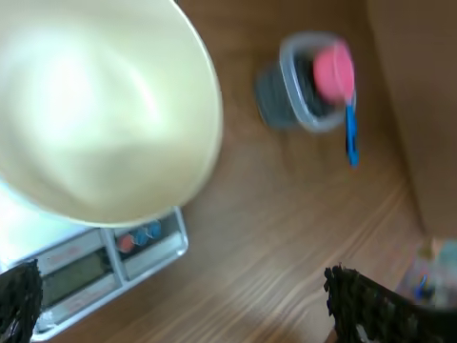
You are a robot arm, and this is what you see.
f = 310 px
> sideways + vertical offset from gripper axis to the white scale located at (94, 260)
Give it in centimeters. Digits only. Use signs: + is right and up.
(-7.5, -9.5)
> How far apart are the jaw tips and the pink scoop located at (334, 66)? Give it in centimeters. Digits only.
39.4
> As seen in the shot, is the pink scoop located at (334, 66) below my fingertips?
no
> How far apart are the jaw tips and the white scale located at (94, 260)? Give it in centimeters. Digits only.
16.6
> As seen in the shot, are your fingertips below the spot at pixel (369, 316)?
no
